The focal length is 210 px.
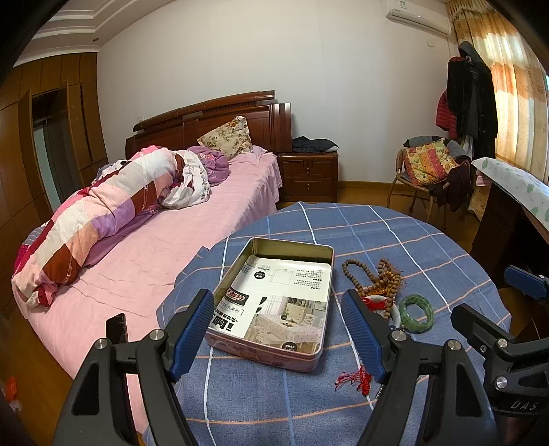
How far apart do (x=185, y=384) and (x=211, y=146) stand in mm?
1847

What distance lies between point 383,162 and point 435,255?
6.715 ft

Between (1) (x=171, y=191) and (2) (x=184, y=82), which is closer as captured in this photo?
(1) (x=171, y=191)

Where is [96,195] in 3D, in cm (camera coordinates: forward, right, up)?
(69.3, -82.2, 19.0)

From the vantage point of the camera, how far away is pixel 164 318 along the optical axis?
36.6 centimetres

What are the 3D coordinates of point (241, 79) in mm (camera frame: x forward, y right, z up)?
(1684, -357, 1592)

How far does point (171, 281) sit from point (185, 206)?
54.3 cm

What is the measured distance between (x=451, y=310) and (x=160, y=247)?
0.859 metres

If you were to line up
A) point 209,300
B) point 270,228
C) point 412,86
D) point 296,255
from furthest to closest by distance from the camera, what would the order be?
point 412,86, point 270,228, point 296,255, point 209,300

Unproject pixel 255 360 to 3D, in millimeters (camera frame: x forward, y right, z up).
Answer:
(223, -25, -148)

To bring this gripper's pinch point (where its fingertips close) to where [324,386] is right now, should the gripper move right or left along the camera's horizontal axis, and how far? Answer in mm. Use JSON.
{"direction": "right", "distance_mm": 55}

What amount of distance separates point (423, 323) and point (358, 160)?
2154 millimetres

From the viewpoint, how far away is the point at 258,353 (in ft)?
0.696

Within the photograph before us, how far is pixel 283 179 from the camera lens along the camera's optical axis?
1.861m

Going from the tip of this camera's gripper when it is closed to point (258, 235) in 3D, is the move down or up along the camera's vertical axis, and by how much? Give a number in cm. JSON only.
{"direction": "up", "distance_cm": 3.9}

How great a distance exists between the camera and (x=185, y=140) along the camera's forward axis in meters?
1.865

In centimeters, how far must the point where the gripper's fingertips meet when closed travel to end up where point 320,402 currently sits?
15.9

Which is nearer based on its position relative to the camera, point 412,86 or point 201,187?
point 201,187

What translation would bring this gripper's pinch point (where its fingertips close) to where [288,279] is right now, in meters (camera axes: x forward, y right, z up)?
(0.218, 0.020, -0.036)

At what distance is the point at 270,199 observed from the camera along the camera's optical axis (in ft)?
4.642

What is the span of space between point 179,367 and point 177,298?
30.4cm

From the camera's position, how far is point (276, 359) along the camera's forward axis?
0.209 metres

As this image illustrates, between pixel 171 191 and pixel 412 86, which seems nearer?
pixel 171 191

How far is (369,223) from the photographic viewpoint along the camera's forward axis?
466 millimetres

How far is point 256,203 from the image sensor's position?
3.762ft

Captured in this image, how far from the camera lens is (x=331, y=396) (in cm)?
18.0

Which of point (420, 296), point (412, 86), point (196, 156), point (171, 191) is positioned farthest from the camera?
point (412, 86)
